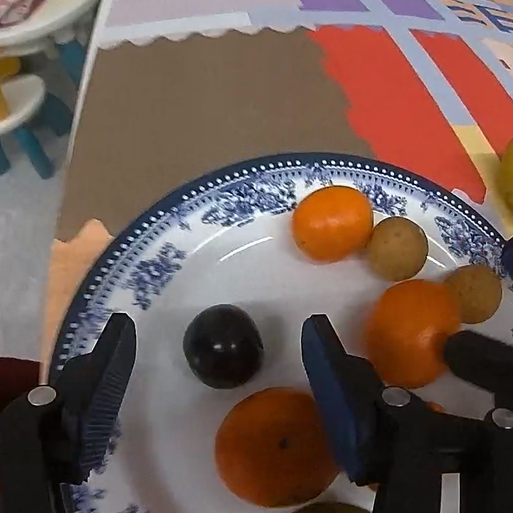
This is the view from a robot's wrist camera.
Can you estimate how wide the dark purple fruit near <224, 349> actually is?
Around 0.025 meters, I'd say.
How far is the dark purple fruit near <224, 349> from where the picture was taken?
Close to 0.120 meters.
